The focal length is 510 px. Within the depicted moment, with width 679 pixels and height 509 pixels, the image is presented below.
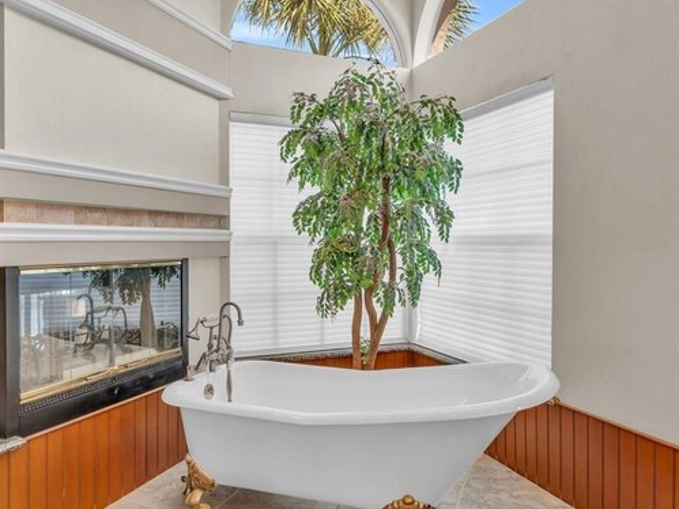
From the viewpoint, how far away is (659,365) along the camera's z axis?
79.9 inches

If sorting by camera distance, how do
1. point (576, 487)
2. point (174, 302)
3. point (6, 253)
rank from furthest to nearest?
point (174, 302), point (576, 487), point (6, 253)

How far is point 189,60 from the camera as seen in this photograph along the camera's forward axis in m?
2.96

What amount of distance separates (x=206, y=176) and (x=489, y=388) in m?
2.03

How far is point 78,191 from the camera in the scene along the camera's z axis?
2317 millimetres

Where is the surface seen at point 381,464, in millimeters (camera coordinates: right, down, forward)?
(171, 848, 2057)

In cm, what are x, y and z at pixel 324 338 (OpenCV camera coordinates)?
(-10, 60, 364)

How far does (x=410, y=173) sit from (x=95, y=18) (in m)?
1.68

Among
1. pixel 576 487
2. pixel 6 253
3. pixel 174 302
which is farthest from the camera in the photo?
pixel 174 302

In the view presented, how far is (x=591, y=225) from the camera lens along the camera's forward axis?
7.62ft

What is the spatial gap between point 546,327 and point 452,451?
93 centimetres

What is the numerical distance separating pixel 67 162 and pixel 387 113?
1.56 meters

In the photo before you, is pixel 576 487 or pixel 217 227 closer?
pixel 576 487

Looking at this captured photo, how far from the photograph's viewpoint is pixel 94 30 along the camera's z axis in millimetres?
2351

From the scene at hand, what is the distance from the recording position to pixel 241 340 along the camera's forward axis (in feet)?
11.2

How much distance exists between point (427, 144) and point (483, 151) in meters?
0.50

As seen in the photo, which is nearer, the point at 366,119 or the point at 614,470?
the point at 614,470

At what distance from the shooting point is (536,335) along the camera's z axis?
8.72ft

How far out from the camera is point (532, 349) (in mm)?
2685

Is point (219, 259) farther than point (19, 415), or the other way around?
point (219, 259)

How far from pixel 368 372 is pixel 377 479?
27.1 inches

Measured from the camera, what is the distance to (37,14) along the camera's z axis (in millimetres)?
2112

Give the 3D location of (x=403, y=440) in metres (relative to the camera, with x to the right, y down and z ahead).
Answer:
(0.25, 0.74, 2.01)
